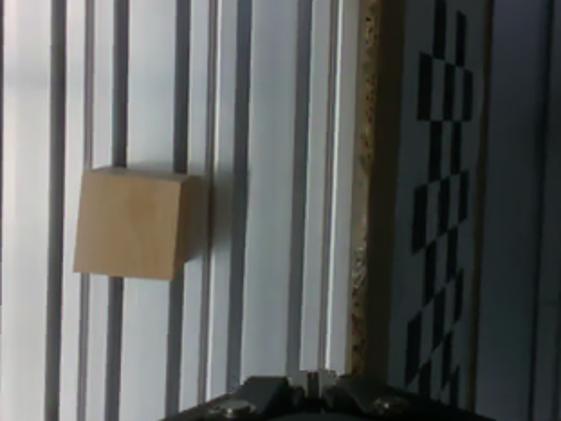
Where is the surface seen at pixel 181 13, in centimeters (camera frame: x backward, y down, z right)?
(-53.1, -12.9, -6.5)

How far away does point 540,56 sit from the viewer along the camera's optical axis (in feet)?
1.74

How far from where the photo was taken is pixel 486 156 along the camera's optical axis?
0.54 metres

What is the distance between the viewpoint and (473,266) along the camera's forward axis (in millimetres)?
523

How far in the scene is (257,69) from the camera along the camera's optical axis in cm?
53.4

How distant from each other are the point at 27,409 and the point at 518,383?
33.0 centimetres

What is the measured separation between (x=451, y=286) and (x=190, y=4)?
24.8 cm

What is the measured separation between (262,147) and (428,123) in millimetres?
191

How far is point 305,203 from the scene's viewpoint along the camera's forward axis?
54.4cm

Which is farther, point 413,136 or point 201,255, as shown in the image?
point 201,255

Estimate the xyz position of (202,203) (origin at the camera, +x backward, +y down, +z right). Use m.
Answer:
(-0.544, -0.005, -0.051)

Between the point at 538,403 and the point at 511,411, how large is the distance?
0.062ft

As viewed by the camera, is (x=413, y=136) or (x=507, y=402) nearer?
(x=413, y=136)

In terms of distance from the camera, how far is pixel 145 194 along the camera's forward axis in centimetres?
48.7

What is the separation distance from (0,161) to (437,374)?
314 millimetres

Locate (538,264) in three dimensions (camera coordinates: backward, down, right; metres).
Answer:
(-0.545, 0.037, 0.174)

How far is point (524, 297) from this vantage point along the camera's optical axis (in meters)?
0.55

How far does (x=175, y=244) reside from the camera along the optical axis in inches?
19.34

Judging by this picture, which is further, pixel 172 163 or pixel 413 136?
pixel 172 163

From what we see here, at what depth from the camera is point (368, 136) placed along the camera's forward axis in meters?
0.28

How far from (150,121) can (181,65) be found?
1.66 inches
